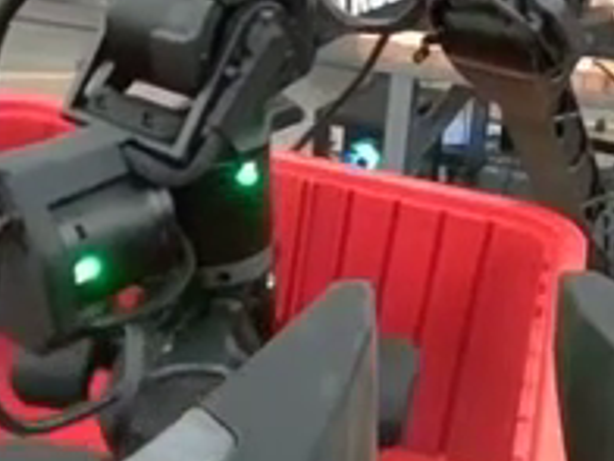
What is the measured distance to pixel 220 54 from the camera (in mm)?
414

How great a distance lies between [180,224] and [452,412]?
0.367 metres

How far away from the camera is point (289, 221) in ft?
2.390

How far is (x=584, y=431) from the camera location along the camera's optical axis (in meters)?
0.093

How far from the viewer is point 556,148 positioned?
64.9cm

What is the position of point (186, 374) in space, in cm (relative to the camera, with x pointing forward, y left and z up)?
(45.0, 5.1, -6.1)

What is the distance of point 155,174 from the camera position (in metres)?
0.413

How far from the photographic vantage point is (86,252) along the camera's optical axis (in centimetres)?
39.3

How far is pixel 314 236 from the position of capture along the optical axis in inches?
28.57

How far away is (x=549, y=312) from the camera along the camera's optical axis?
0.563 metres

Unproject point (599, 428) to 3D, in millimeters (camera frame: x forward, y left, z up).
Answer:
(89, -26, -17)

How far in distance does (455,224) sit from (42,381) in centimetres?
30.6

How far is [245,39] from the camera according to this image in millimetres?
416

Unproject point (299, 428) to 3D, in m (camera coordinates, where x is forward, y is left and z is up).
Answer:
(0.071, 0.000, -0.013)
